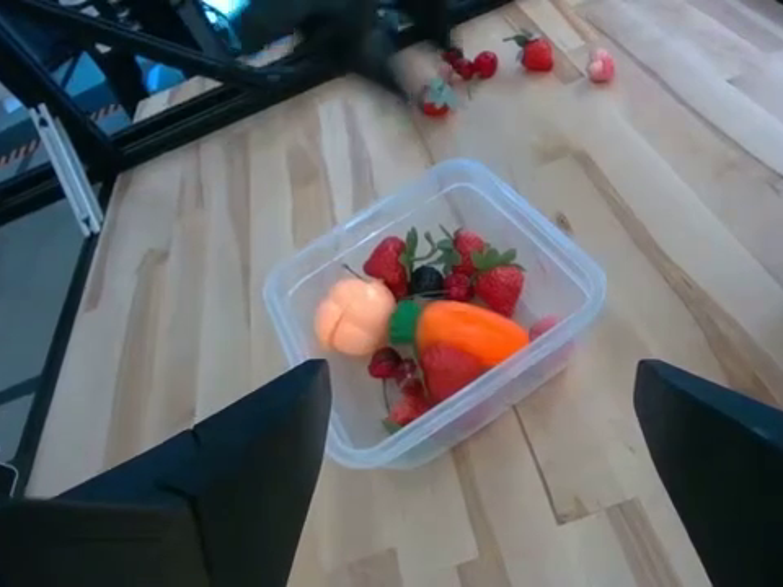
Which way, and how far, should the hand shift sideways to be centered on the round peach fruit at pixel x=351, y=313 (inches)?
Answer: 3 inches left
Distance from the jaw tips to the round peach fruit at pixel x=351, y=313 along the approach axis (inches)?
Answer: 9 inches
Checking: how far is the orange carrot at pixel x=467, y=331 from my camera right now (inches)?
Answer: 13 inches
